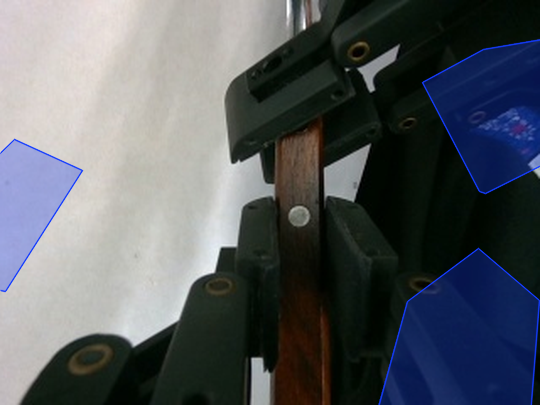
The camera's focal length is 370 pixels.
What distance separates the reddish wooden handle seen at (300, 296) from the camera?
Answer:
0.088 meters
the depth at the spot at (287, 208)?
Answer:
0.092 meters
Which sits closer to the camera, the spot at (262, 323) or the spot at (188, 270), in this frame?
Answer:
The spot at (262, 323)
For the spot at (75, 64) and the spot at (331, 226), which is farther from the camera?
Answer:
The spot at (75, 64)
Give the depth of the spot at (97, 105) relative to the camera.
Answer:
0.150 meters
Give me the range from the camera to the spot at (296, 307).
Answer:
0.088 meters
